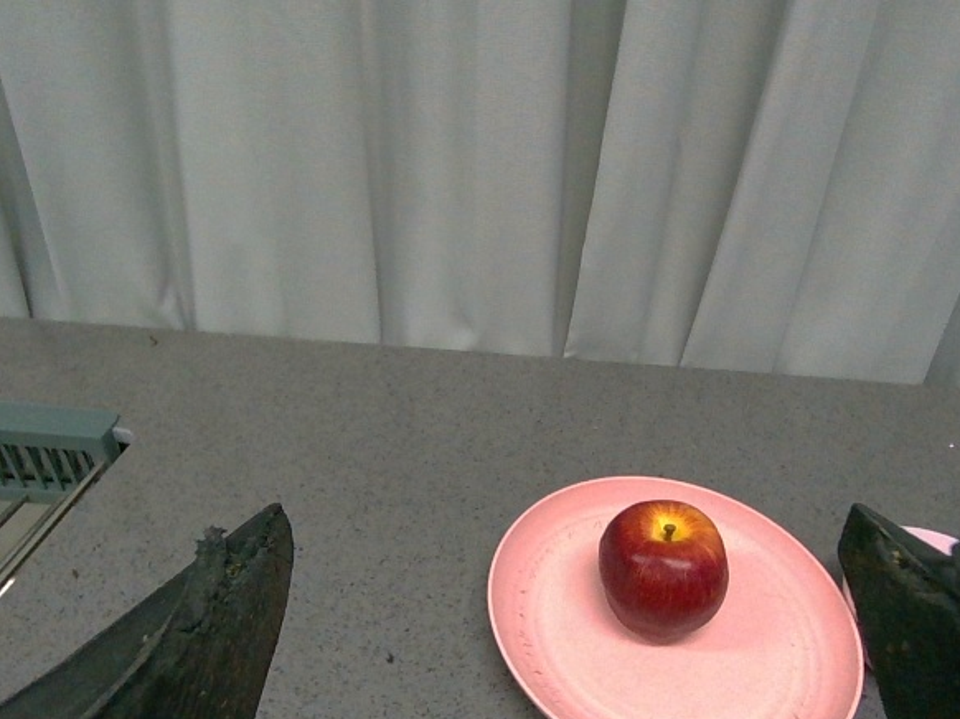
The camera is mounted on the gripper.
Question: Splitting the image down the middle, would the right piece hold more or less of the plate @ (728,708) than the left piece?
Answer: more

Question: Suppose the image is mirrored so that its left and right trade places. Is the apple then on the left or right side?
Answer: left

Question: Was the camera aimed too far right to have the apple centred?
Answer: no

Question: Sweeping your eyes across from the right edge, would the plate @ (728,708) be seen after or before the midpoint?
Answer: before

